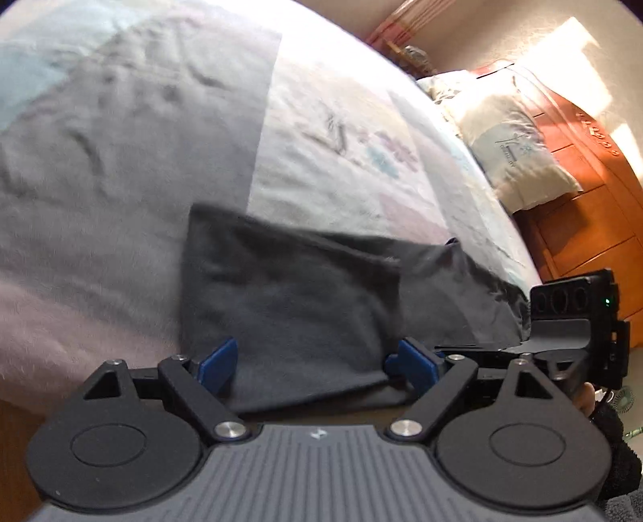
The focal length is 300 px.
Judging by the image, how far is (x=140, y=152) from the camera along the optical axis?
19.1 cm

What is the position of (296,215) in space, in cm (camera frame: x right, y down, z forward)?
(-1.9, -4.8, 25.9)

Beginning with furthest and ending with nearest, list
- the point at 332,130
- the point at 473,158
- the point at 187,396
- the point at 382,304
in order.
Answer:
the point at 473,158 > the point at 332,130 > the point at 382,304 > the point at 187,396

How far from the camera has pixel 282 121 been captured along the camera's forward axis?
1.054ft

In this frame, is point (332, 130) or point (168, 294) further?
point (332, 130)

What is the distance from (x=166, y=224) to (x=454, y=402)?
0.193 m

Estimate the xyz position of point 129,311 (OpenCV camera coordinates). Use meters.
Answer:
(-0.108, 0.023, 0.146)

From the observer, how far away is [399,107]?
0.719 m

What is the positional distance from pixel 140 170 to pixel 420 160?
1.766ft

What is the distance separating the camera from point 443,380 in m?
0.082

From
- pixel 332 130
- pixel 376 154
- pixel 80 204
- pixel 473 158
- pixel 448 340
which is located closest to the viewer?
pixel 80 204

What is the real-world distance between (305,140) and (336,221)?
11.7 centimetres

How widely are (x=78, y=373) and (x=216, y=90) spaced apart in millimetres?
307

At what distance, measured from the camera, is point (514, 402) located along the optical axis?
6.1cm

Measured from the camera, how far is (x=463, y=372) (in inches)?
3.37

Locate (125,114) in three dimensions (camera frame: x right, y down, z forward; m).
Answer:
(-0.168, -0.136, 0.194)

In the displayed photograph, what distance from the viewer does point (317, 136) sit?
0.354m

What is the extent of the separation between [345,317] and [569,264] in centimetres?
109.6

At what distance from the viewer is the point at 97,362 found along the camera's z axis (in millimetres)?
122

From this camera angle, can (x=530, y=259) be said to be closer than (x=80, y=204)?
No

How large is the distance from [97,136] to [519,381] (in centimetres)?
29.7

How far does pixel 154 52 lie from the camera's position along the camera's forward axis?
0.252 metres
